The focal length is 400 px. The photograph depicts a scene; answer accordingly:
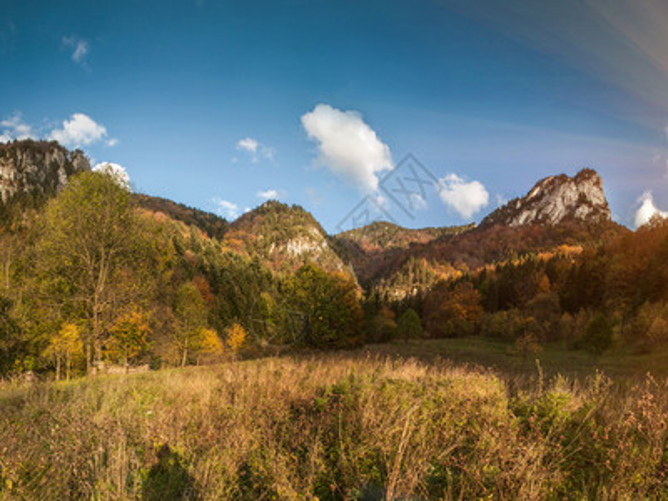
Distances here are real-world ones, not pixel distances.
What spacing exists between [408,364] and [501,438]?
8627 millimetres

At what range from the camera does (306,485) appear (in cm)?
496

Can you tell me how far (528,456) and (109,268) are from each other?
20.2m

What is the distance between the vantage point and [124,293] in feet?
63.2

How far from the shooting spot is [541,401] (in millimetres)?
7898

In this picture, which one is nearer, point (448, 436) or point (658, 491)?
point (658, 491)

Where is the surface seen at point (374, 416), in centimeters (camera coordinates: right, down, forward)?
(70, 275, 666)

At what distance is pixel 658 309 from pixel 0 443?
175 feet

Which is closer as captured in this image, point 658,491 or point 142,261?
point 658,491

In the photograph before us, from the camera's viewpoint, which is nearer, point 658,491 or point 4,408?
point 658,491

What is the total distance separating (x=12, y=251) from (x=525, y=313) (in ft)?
239

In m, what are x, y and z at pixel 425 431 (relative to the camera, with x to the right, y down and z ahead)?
(1.41, 2.77, 6.12)

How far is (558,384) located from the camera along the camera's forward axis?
874 centimetres

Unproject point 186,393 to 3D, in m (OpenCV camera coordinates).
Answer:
(-3.49, 3.42, 9.79)

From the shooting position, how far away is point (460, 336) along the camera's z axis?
245ft

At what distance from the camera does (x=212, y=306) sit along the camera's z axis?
2969 inches

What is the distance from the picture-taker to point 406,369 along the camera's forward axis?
11789 millimetres

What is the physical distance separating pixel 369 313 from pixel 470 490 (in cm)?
6740

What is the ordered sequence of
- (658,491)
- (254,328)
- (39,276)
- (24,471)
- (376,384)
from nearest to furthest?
(658,491) < (24,471) < (376,384) < (39,276) < (254,328)

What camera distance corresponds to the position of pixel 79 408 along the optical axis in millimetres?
8678

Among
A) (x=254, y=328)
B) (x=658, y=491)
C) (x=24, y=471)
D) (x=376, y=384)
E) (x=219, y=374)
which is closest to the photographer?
(x=658, y=491)

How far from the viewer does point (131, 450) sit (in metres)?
5.69

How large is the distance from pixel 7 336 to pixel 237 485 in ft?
110
